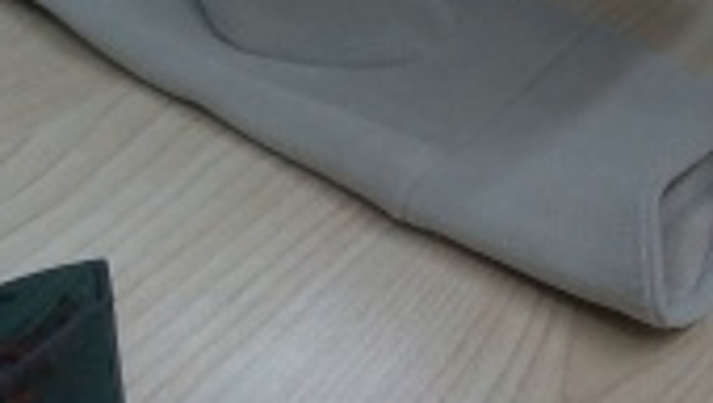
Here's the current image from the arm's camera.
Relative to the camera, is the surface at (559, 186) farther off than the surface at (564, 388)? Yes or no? Yes.
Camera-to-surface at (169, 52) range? Around 223mm.
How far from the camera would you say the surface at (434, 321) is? Around 170mm.
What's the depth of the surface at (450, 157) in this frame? Around 195mm.
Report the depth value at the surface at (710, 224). Around 189mm.
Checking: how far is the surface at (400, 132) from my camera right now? Around 203mm.
